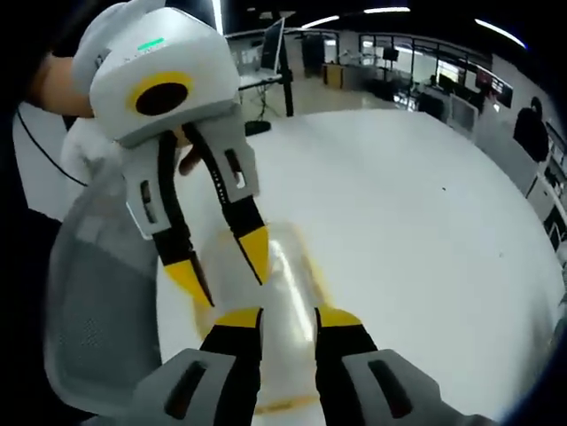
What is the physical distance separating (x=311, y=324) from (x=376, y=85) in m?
5.129

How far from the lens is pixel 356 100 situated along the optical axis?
3115mm

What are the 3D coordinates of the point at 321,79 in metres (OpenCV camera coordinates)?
(1.038, -4.167, 4.453)

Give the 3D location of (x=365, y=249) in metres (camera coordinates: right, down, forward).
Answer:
(0.111, 0.044, 0.246)

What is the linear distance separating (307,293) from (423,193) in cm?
30.3

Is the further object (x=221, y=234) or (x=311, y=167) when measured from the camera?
(x=311, y=167)

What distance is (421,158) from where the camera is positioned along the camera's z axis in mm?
395

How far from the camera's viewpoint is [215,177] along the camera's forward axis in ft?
0.383

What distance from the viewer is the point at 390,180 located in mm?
339

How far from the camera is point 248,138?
20.07 inches

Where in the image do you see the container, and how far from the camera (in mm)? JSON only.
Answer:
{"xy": [288, 293], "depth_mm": 218}

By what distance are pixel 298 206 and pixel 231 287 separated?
16.5cm

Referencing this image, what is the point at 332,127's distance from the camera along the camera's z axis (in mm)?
520

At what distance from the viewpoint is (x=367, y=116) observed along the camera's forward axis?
23.42 inches

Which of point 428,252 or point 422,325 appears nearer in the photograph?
point 422,325

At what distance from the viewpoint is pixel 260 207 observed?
1.040 feet

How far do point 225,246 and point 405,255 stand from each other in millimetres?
269
